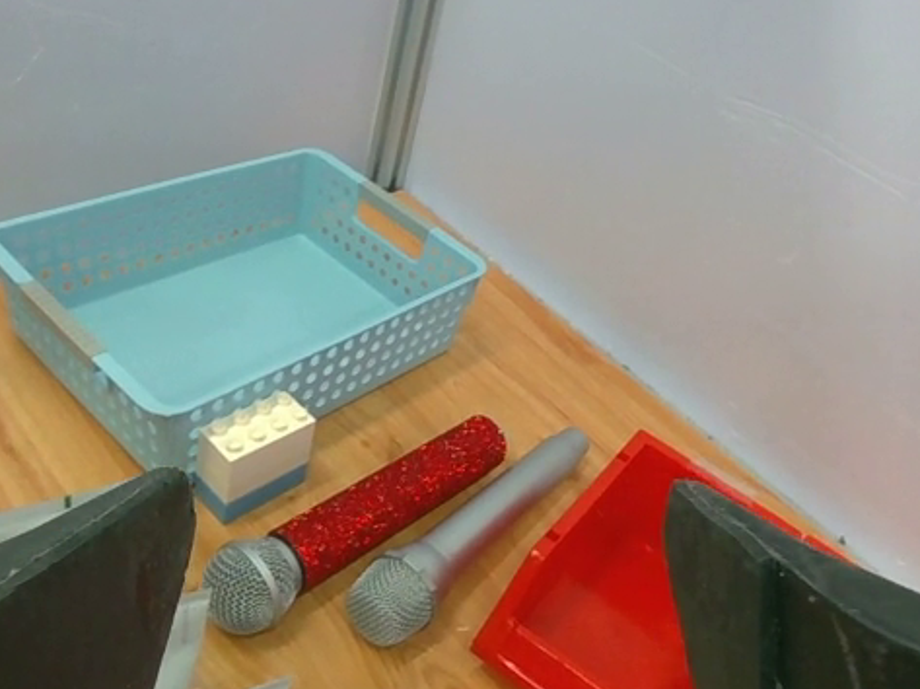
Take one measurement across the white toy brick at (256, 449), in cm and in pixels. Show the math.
True size: about 5.1 cm
Edges: (237, 411), (274, 482)
Size in the image = sqrt((274 - 237)^2 + (482 - 411)^2) = 80 px
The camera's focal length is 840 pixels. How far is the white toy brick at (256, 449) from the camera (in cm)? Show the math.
Depth = focal length * true size / size in the image = 840 * 5.1 / 80 = 53.5 cm
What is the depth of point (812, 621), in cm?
8.6
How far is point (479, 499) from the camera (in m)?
0.535
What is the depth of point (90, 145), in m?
0.660
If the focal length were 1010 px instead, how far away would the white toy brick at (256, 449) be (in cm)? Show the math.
Depth = focal length * true size / size in the image = 1010 * 5.1 / 80 = 64.4 cm
